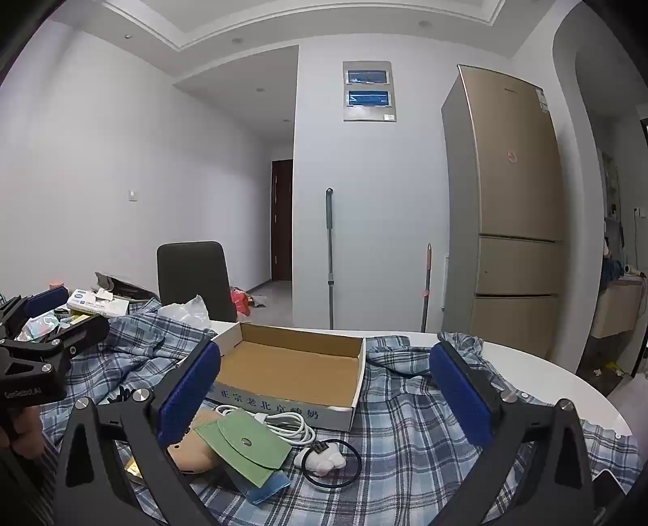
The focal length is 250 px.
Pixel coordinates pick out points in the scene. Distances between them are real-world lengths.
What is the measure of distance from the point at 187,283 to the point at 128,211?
1.041 metres

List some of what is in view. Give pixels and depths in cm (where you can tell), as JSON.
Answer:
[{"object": "white cable", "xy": [292, 427]}, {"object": "white charm", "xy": [324, 461], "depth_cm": 17.2}, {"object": "green felt pouch", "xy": [247, 447], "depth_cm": 16.2}]

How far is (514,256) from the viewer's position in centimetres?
82.3

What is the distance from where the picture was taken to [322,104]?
4.420 ft

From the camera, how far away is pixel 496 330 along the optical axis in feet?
2.904

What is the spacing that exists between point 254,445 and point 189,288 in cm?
107.1

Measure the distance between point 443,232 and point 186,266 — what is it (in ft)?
4.576

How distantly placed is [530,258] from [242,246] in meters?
3.268

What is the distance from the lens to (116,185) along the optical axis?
1.260 metres

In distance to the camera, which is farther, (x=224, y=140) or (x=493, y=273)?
(x=224, y=140)

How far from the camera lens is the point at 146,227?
1638mm

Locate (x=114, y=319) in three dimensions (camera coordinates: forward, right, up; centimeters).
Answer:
(33.0, -38.3, -9.1)

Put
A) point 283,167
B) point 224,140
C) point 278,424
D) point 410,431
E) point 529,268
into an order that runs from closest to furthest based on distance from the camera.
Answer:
point 410,431 → point 278,424 → point 529,268 → point 224,140 → point 283,167

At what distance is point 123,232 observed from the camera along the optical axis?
55.23 inches

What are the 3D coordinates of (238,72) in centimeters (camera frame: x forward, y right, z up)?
(164.7, -77.0, 181.4)

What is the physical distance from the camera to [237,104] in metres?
2.314

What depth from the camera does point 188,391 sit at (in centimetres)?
7.3

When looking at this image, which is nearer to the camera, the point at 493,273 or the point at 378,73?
the point at 493,273
